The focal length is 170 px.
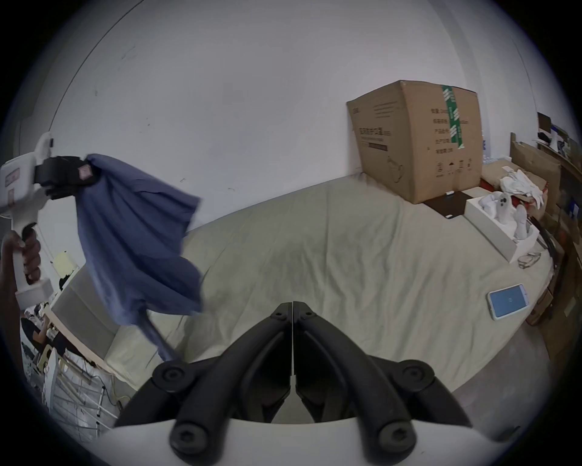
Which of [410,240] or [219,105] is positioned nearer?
[410,240]

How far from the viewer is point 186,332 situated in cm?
41.6

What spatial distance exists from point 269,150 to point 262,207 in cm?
37.8

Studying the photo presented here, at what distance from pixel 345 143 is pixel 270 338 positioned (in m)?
1.199

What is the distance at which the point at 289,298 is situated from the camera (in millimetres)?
437

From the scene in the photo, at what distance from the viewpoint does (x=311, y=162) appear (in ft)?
3.538

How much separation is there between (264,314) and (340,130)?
43.87 inches

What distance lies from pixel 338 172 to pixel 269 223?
0.632 meters

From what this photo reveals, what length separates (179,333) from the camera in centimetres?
41.9

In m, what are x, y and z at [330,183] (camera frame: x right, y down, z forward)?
(0.260, -0.327, 1.078)

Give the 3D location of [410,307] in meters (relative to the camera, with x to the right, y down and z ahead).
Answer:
(0.262, 0.162, 0.295)

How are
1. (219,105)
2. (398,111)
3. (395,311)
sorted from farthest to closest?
(219,105) → (398,111) → (395,311)

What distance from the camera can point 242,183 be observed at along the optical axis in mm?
1136

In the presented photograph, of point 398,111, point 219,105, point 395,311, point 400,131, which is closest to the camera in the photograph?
point 395,311

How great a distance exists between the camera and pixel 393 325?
11.14 inches

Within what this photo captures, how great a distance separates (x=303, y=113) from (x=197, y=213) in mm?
1062

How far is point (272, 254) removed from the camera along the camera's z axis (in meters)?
0.625

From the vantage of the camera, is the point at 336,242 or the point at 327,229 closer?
the point at 336,242

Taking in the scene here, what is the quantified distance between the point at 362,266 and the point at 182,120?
1349 millimetres

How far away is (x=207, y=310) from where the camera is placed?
1.570ft

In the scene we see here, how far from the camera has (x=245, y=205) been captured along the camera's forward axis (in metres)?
1.218

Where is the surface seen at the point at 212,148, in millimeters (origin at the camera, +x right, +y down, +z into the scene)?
(-532, -572, 993)

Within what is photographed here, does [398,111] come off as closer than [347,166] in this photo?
Yes
